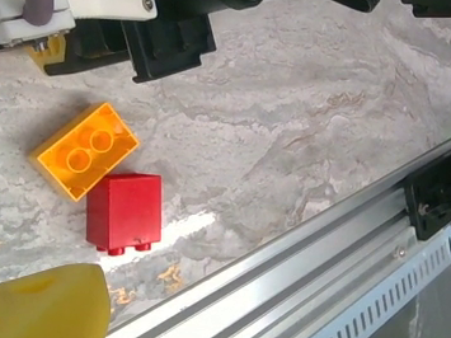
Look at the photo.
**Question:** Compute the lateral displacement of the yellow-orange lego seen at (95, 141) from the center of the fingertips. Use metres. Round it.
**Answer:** From here, 0.11 m to the left.

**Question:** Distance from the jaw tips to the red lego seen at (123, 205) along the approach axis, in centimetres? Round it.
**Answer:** That'd be 15 cm.

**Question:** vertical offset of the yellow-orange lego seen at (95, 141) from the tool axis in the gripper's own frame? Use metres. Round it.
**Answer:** The gripper should go 0.06 m down.

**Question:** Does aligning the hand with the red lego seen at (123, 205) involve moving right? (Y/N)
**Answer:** N

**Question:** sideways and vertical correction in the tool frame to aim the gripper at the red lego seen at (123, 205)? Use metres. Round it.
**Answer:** Shift 0.09 m to the left and 0.10 m down.

